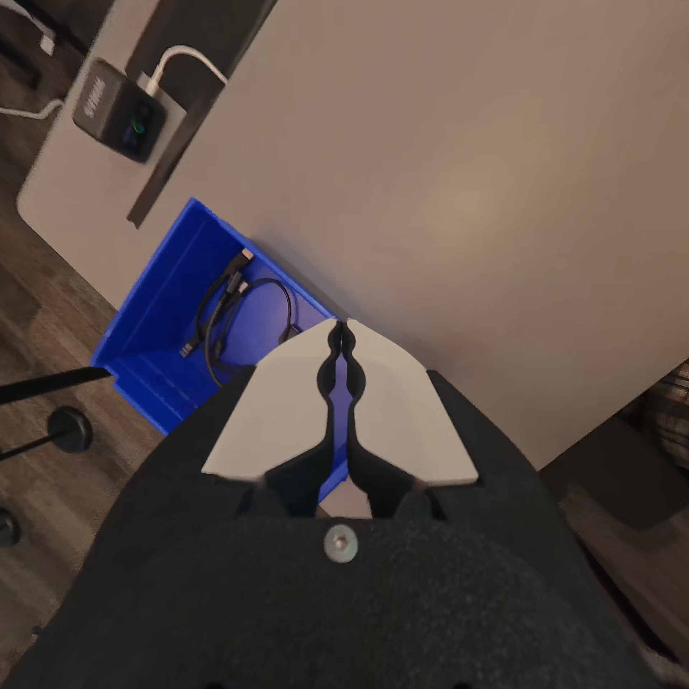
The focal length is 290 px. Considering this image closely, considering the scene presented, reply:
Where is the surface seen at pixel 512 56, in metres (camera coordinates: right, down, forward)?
(0.167, -0.286, 0.287)

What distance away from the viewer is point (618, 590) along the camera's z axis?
654 millimetres

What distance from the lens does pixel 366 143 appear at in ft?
1.059

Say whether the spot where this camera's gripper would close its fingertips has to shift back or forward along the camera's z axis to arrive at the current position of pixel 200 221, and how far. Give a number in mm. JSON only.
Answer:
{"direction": "forward", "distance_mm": 140}

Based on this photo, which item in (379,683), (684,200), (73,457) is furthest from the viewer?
(73,457)

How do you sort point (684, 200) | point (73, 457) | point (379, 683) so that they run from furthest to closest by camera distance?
1. point (73, 457)
2. point (684, 200)
3. point (379, 683)

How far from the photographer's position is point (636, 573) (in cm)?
105.7

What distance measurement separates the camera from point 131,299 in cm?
28.8

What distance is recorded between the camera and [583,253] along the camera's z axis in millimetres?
300

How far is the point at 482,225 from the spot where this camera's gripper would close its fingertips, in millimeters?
256

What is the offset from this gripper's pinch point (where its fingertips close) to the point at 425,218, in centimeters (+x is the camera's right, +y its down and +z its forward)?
(9.1, -13.1, 17.9)

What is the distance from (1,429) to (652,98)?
2.549m

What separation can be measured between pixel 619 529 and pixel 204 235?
157.1cm

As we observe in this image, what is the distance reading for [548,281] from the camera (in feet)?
1.017

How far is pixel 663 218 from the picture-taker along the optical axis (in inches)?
11.16

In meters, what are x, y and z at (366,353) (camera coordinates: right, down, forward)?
(0.008, 0.003, 0.103)

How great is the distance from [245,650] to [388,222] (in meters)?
0.349

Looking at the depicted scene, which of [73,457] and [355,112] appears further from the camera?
[73,457]

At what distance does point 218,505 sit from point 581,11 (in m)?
0.476

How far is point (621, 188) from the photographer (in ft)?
0.939

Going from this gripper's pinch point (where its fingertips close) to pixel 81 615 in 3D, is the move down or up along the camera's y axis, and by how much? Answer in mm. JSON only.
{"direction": "down", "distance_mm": 51}

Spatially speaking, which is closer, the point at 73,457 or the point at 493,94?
the point at 493,94

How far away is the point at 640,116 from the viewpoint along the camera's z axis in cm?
27.5

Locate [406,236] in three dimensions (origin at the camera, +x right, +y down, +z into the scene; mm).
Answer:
(71, -123, 329)

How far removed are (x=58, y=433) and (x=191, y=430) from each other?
1.915 metres

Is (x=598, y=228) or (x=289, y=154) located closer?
(x=598, y=228)

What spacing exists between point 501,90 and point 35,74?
191.4 centimetres
